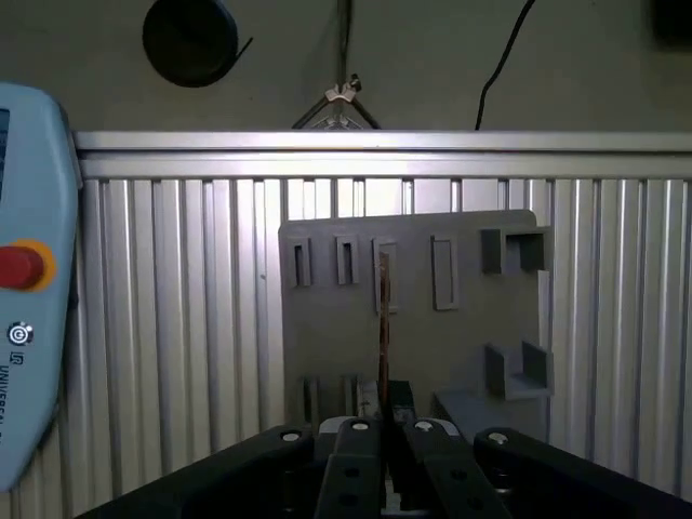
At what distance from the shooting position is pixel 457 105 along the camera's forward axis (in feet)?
3.715

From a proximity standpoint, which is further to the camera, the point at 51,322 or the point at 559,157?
the point at 559,157

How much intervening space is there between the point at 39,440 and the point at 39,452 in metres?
0.032

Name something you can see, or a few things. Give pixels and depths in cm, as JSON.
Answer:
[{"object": "light blue pendant", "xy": [27, 270], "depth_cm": 28.1}]

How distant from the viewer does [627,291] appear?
1.168 feet

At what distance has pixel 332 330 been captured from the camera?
0.337m

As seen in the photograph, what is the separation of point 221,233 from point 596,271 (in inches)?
12.21

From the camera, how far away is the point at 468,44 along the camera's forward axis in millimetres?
1123

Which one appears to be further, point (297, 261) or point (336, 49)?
point (336, 49)

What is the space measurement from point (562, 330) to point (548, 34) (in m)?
1.095

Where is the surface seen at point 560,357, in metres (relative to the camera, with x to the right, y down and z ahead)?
(0.180, 0.078, 0.356)

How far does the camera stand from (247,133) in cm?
33.1

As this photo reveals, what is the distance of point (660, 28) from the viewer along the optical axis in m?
1.163

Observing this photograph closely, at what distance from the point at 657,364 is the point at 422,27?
103.6 centimetres

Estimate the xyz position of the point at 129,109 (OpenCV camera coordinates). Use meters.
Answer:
(-0.571, -0.405, 1.113)

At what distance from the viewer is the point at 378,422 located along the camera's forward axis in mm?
123

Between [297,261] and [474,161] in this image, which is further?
[474,161]

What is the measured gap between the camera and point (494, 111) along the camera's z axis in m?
1.144
